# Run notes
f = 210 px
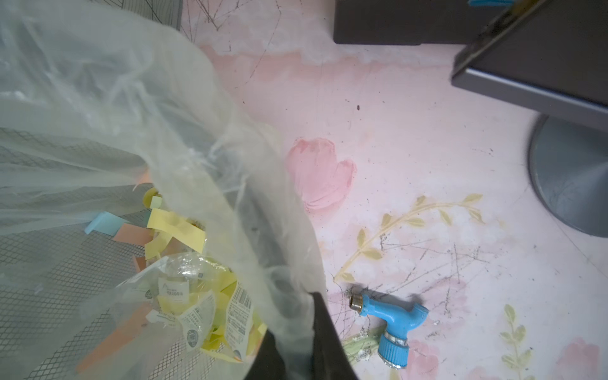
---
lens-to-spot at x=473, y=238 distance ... 31 centimetres
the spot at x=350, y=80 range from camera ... 33 centimetres
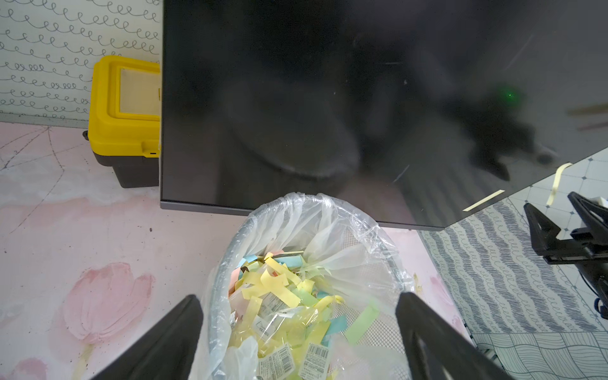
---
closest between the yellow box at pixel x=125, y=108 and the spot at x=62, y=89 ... the yellow box at pixel x=125, y=108
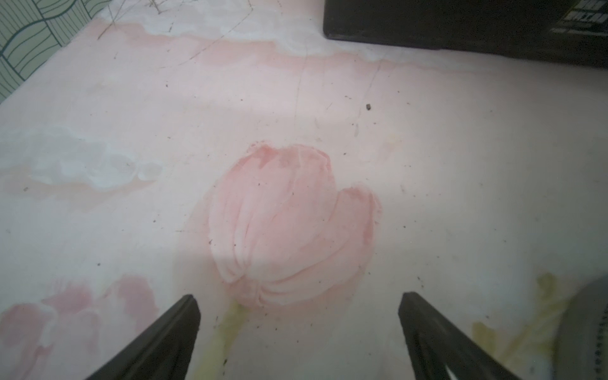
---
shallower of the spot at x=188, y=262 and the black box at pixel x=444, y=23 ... the spot at x=188, y=262
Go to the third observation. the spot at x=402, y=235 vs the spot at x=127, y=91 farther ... the spot at x=127, y=91
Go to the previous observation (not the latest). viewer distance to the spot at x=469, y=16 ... 15 centimetres
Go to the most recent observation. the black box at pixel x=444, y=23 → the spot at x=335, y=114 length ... 14 centimetres
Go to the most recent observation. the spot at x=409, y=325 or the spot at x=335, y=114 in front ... the spot at x=409, y=325
